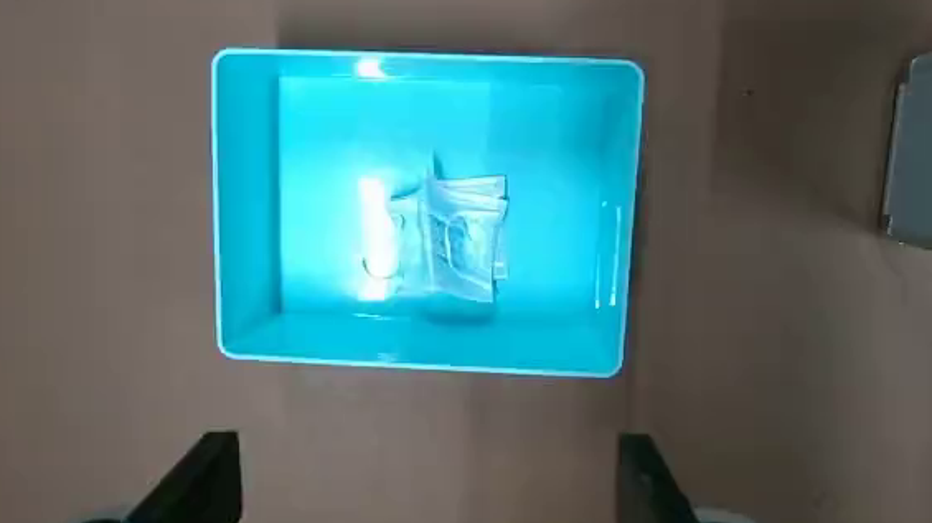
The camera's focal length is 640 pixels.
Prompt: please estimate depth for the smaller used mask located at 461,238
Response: 57.8cm

